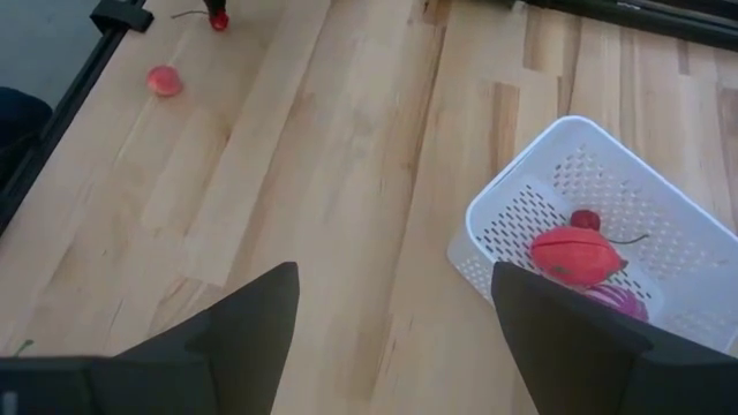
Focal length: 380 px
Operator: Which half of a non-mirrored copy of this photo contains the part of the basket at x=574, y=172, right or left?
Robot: right
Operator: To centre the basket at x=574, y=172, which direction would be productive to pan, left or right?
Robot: right
